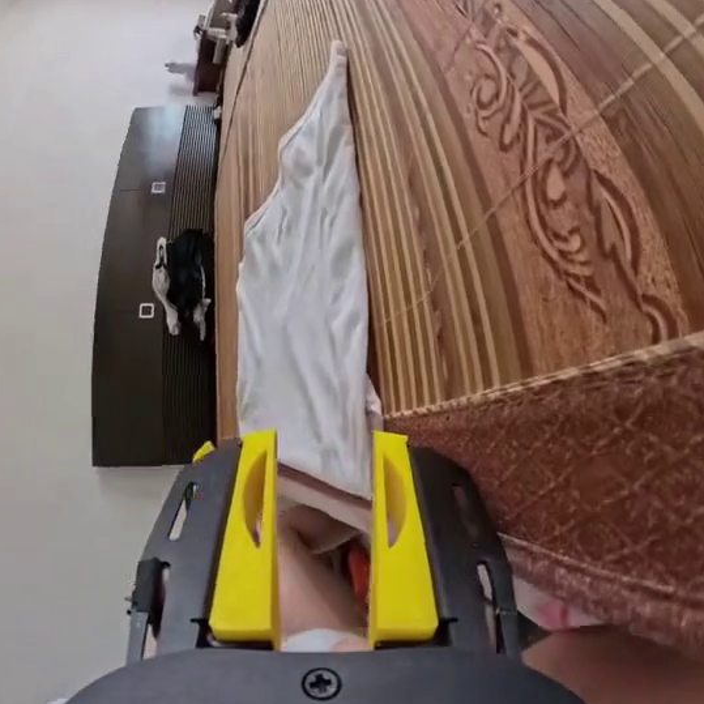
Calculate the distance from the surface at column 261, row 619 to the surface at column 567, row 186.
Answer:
around 0.137 m
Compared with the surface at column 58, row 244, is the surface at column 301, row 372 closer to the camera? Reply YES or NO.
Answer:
YES
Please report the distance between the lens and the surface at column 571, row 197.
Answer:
around 0.098 m
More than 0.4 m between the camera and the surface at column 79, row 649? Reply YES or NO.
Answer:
YES
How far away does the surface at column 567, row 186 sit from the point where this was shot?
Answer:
around 0.099 m
